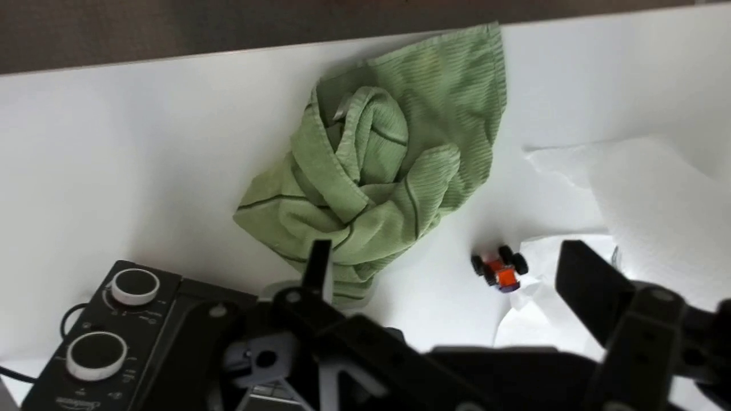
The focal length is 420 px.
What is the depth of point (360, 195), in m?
0.447
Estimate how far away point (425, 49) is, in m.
0.443
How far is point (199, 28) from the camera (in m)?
1.083
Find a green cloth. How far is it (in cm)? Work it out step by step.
Location: (365, 172)
Opposite edges: (280, 257), (501, 29)
Span in the image = sqrt((501 - 280)**2 + (257 - 29)**2) = 318 px
Actual span ~ 34.8 cm
Distance from the camera = focal length * actual span / span in the image = 420 * 34.8 / 318 = 46.0 cm
